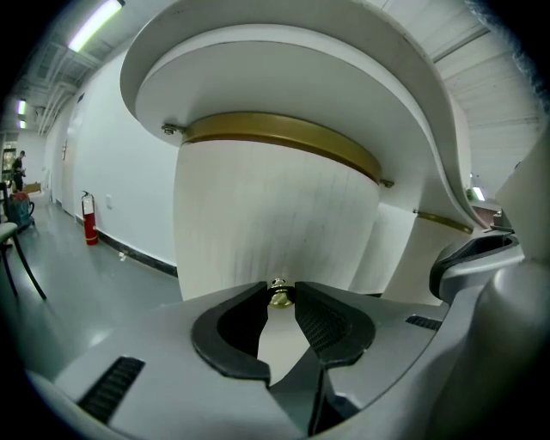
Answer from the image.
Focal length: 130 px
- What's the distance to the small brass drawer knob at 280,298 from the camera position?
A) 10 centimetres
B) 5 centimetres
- A
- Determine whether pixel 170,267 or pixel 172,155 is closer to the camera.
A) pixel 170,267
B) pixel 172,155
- B
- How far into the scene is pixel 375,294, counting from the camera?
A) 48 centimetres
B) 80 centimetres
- B
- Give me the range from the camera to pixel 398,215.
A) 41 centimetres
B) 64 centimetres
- B
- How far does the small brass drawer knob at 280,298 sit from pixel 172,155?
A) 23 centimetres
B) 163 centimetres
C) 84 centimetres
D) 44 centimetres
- C
